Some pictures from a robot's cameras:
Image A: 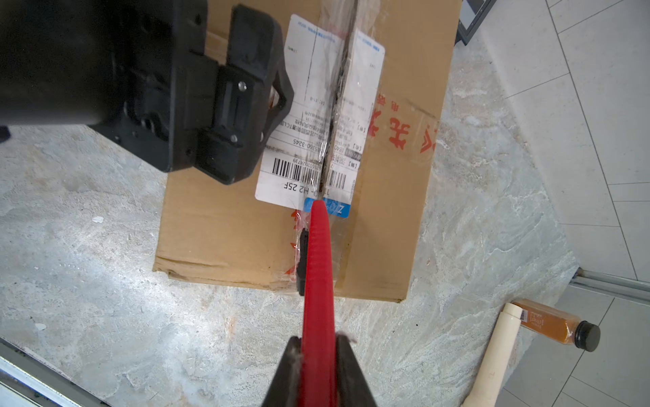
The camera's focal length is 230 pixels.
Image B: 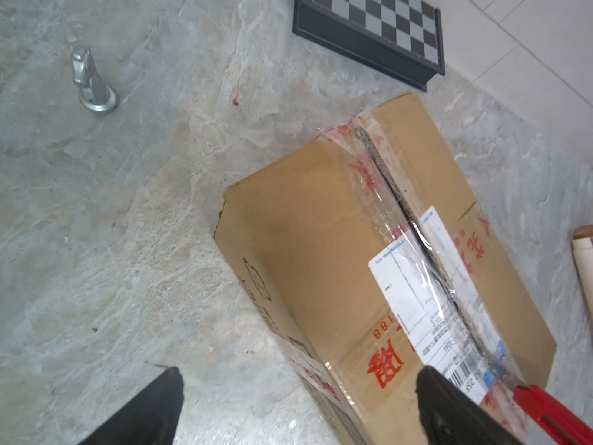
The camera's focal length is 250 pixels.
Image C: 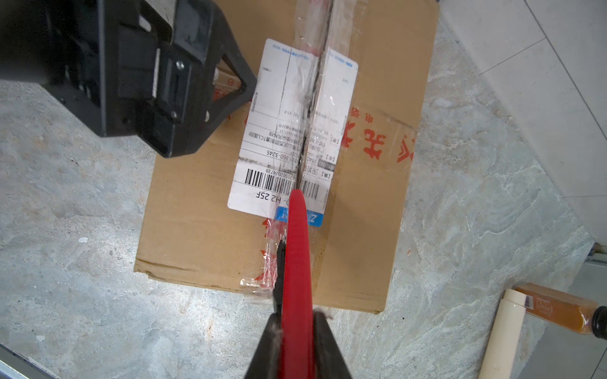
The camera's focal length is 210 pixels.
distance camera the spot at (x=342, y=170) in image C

6.9 in

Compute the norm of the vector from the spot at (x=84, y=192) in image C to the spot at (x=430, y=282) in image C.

19.8 in

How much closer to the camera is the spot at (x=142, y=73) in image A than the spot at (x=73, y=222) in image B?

5.4 in

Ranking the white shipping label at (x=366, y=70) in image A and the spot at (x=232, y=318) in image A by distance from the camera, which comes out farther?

The spot at (x=232, y=318) in image A

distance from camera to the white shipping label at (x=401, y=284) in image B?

7.2 in

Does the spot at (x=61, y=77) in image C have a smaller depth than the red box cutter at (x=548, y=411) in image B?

Yes

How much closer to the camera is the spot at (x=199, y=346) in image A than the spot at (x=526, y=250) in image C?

4.9 in

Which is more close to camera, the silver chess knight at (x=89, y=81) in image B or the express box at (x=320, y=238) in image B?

The express box

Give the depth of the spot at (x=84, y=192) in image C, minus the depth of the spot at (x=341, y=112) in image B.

-4.6 in

